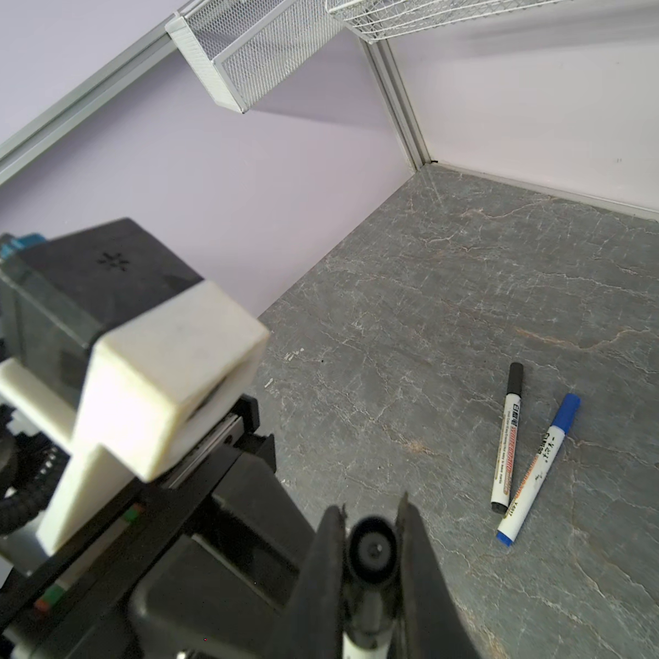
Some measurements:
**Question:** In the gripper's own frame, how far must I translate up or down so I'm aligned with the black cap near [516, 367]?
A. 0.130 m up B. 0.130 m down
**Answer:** B

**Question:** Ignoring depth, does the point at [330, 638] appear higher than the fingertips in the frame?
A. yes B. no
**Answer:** B

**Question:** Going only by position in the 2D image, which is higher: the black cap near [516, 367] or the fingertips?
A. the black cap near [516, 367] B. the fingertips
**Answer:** A

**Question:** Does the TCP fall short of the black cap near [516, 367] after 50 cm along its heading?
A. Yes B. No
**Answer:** B

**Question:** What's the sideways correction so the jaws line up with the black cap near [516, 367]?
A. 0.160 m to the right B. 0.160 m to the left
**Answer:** A

